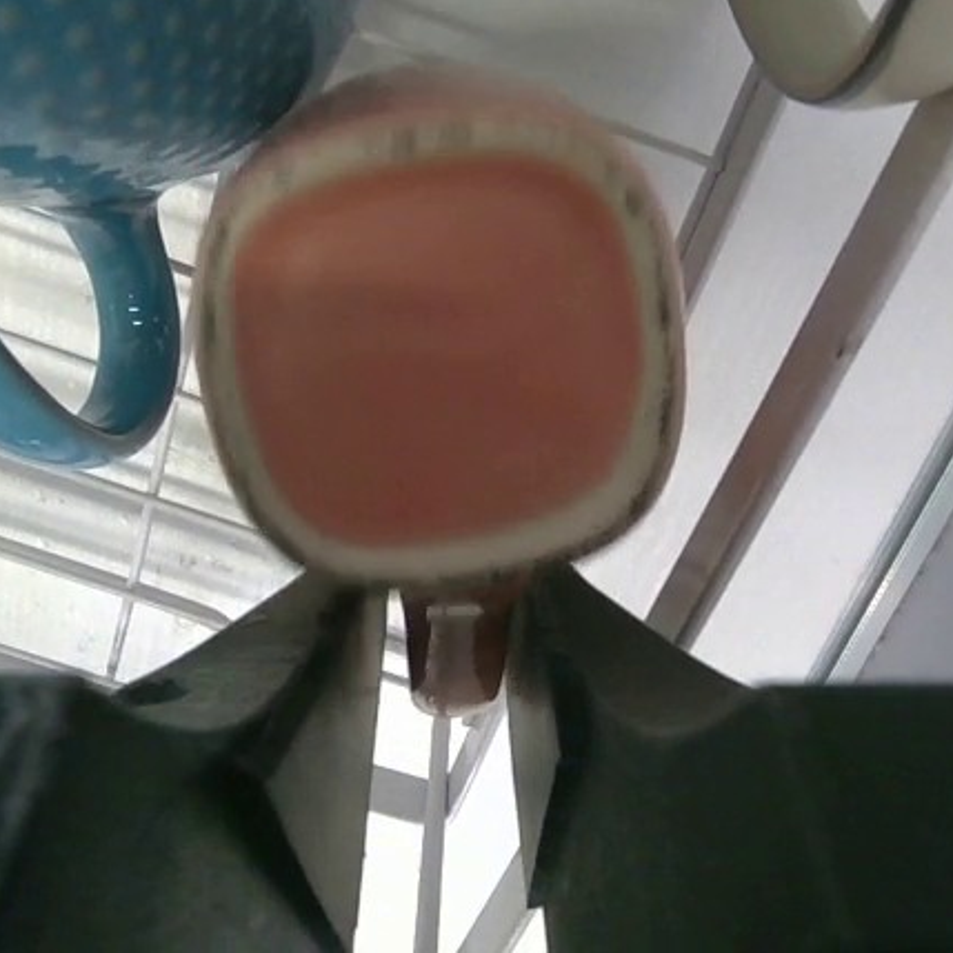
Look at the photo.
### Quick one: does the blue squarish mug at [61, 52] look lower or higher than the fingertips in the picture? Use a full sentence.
In the picture, the blue squarish mug at [61, 52] appears higher than the fingertips.

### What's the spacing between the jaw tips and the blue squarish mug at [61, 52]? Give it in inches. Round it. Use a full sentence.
The blue squarish mug at [61, 52] is located 4 in from the end effector's fingertips.

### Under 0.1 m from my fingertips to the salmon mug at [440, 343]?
yes

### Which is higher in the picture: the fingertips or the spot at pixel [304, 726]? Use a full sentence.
The fingertips are higher in the picture.

